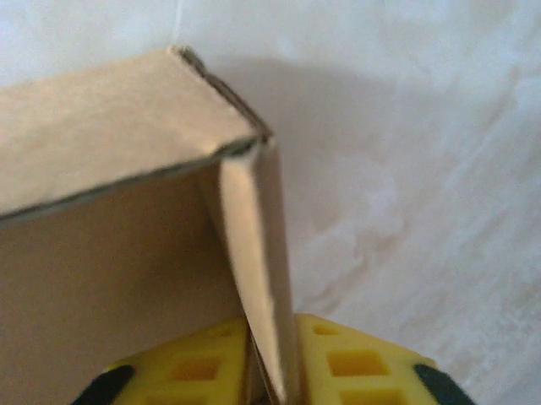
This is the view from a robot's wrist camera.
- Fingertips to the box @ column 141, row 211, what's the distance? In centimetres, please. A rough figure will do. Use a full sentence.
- Distance from the claw tips to the box is estimated at 5 cm.
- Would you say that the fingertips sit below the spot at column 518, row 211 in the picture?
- Yes.
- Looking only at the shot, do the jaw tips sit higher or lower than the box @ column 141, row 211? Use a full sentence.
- In the shot, the jaw tips appear lower than the box @ column 141, row 211.
